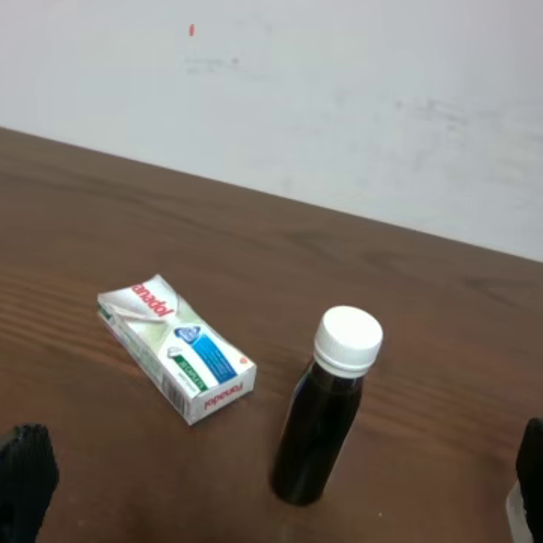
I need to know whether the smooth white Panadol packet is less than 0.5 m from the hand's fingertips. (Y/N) Y
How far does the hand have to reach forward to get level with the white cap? 0.117 m
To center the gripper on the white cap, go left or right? Right
